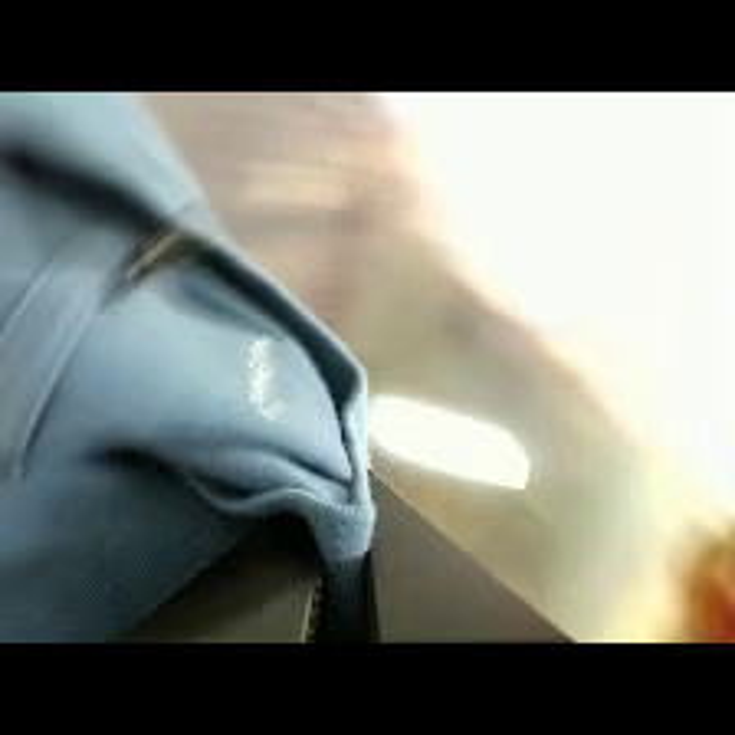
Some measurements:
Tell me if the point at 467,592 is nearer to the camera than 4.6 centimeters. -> No
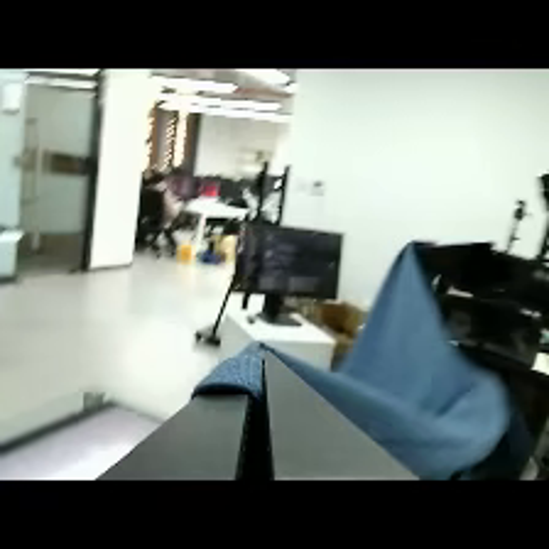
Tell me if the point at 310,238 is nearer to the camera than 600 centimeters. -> Yes
